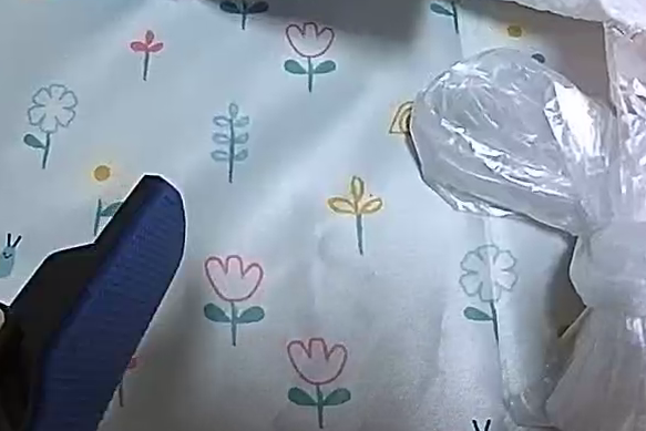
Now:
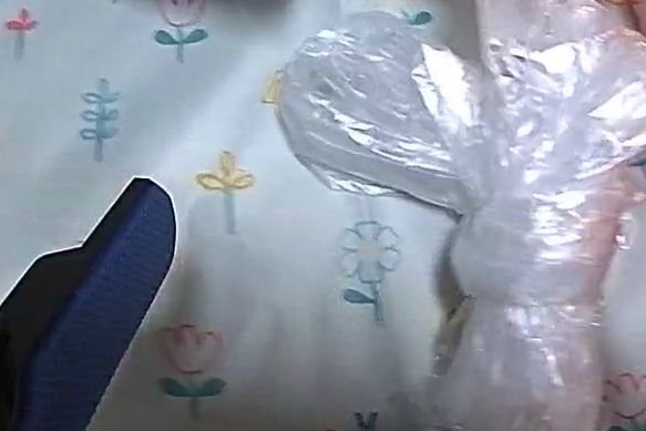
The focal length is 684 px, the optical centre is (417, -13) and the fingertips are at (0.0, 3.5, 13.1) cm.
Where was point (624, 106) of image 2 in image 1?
out of view
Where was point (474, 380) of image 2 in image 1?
[586, 385]
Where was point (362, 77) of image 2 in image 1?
[498, 108]
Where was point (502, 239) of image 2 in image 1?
[626, 257]
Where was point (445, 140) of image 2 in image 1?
[569, 168]
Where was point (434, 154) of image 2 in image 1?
[557, 181]
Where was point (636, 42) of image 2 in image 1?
out of view
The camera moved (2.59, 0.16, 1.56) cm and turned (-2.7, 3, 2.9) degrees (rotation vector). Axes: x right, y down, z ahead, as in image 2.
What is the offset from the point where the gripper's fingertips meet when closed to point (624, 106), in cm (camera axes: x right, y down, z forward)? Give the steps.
Same point in image 1: out of view, so can't triangulate
Estimated depth ≈ 14.2 cm
Right of the camera ≈ 4.5 cm
Down from the camera ≈ 2.6 cm
Offset = (right, down, depth) - fingertips = (4.5, 2.6, 14.2) - (0.0, 3.5, 13.1) = (4.5, -0.9, 1.1) cm
Would the fingertips close on that exact spot? maybe
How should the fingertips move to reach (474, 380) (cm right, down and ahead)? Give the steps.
Same point in image 1: (586, 385)
Lens distortion: too large to triangulate
Estimated depth ≈ 12.8 cm
Right of the camera ≈ 1.2 cm
Down from the camera ≈ 8.4 cm
Offset = (right, down, depth) - fingertips = (1.2, 8.4, 12.8) - (0.0, 3.5, 13.1) = (1.2, 4.9, -0.3) cm
Would the fingertips close on that exact spot? no
